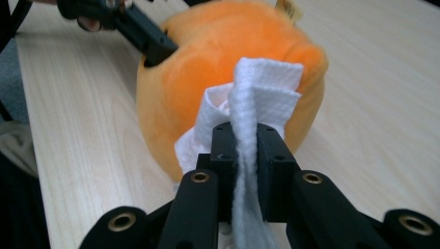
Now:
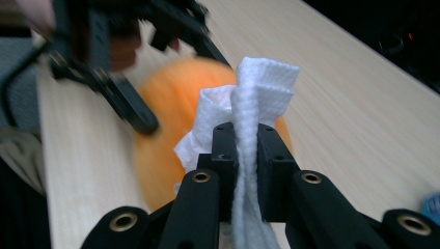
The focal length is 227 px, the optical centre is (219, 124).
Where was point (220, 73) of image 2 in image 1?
moved
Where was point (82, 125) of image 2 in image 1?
[72, 102]
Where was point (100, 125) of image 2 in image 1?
[92, 100]
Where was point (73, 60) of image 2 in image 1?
moved
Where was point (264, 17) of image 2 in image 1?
out of view
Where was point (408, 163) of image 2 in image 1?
out of view
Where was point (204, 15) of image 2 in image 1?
out of view
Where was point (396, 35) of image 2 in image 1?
out of view
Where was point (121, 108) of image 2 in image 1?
moved
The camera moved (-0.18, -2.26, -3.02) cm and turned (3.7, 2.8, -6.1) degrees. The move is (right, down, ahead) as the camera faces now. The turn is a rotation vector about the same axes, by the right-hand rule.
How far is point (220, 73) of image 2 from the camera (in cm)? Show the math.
Match in image 1: it moved, so can't triangulate
Estimated depth ~ 14.4 cm
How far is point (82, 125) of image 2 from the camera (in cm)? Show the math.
Match in image 1: (72, 102)
Lens distortion: small
With the camera's turn undone = (72, 102) rotated by (-3.7, -2.8, 6.1) degrees = (59, 100)
Disparity in y = 100 - 125 = -25 px
Pixels from centre = 100 - 124 = -24 px
Depth = (focal length * move down - pixels from centre * move ahead) / disparity = (227 * (-2.26) - (-24) * (-3.02)) / (-25) = (-513.02 - 72.48) / (-25) = -585.5 / (-25) = 23.4 cm
